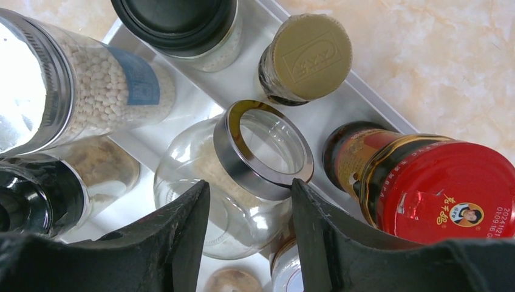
How distant is the round jar at pixel 242,150 from the gripper fingertips?
[A] 0.9 inches
[B] 1.7 inches
[C] 0.2 inches
[D] 0.5 inches
[A]
